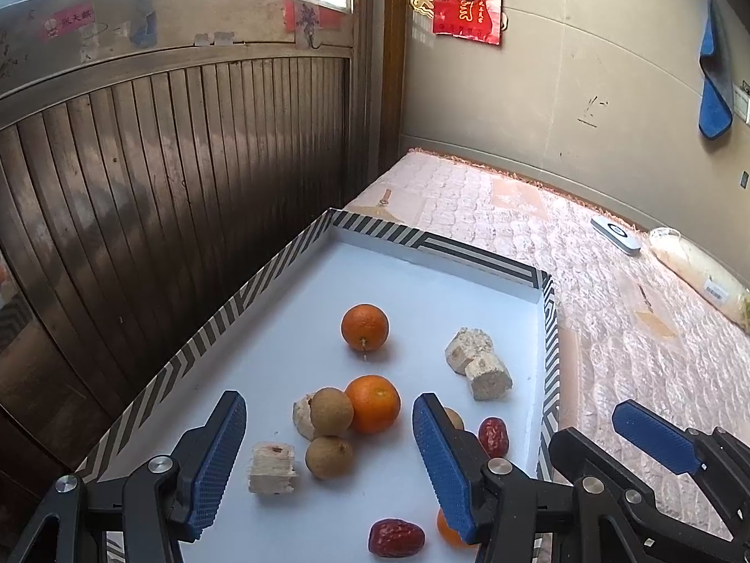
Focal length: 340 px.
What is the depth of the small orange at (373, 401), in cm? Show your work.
Actual size ~ 3.3 cm
Edges: (368, 375), (379, 432)
Apparent size = sqrt((379 - 368)**2 + (432 - 375)**2) = 58 px
Depth = focal length * actual size / apparent size = 340 * 3.3 / 58 = 19.3 cm
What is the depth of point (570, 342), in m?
0.24
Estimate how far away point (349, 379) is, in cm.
22.3
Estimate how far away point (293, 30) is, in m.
0.34
